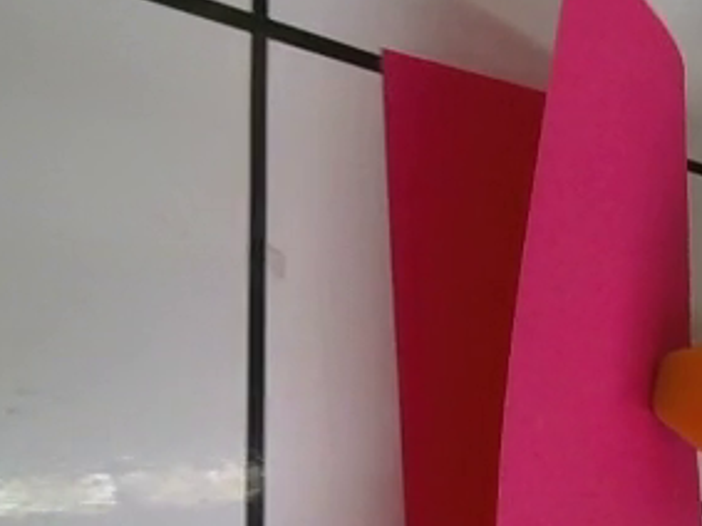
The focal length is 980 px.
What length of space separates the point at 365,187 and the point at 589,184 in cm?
4.6

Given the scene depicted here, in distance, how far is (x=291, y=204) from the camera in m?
0.187

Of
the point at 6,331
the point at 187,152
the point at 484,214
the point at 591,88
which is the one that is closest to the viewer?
the point at 6,331

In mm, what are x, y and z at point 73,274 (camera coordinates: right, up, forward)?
(-42, -2, 159)

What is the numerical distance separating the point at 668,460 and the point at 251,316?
0.103 metres

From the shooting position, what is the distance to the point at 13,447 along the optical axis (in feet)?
0.492

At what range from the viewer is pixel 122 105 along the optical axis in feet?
0.553

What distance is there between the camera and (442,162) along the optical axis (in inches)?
8.41

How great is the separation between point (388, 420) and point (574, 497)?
0.132 ft

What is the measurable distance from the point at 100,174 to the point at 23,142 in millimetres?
12

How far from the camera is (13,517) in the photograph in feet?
0.488

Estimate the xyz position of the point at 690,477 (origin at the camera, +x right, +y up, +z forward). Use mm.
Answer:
(80, -50, 221)

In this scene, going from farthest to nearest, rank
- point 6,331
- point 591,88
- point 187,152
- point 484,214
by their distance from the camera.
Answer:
point 484,214
point 591,88
point 187,152
point 6,331

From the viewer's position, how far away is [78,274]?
160 mm

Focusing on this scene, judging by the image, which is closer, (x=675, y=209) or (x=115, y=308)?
(x=115, y=308)

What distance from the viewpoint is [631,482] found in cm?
20.4

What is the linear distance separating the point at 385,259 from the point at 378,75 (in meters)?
0.038

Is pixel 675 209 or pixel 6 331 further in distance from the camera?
pixel 675 209

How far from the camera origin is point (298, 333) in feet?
0.604

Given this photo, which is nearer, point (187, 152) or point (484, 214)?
point (187, 152)

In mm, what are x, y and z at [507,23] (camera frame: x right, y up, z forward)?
(38, 58, 235)

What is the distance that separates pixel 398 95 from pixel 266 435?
7.7 cm

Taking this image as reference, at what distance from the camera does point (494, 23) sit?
232mm
